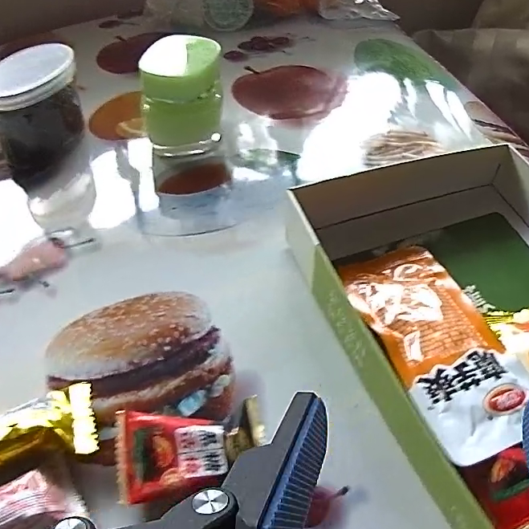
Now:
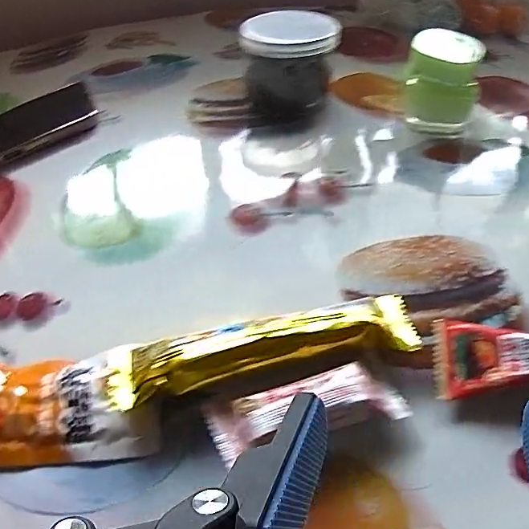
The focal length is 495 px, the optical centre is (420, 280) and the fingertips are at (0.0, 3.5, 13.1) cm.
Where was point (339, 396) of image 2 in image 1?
[16, 511]
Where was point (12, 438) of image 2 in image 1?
out of view
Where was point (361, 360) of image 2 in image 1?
[45, 464]
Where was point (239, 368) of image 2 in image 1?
out of view
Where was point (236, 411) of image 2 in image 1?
out of view
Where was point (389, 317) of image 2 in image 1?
[76, 411]
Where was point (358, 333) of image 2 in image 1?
[35, 438]
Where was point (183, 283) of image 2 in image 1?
out of view
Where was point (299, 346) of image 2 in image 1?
out of view
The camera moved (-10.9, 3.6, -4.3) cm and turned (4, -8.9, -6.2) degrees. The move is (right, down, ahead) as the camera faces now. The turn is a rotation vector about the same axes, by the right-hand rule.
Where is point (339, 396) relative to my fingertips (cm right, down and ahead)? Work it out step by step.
Same point in image 1: (16, 511)
Lens distortion: too large to triangulate
Estimated depth ≈ 18.3 cm
Right of the camera ≈ -3.1 cm
Down from the camera ≈ 4.4 cm
Offset = (right, down, depth) - fingertips = (-3.1, 4.4, 18.3) - (0.0, 3.5, 13.1) = (-3.1, 0.9, 5.2) cm
Would closing now pinch that exact spot? no
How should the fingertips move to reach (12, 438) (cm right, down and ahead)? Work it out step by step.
Same point in image 1: out of view, so can't triangulate
Estimated depth ≈ 14.8 cm
Right of the camera ≈ -17.3 cm
Down from the camera ≈ 6.7 cm
Offset = (right, down, depth) - fingertips = (-17.3, 6.7, 14.8) - (0.0, 3.5, 13.1) = (-17.3, 3.2, 1.7) cm
Would closing now pinch that exact spot? no
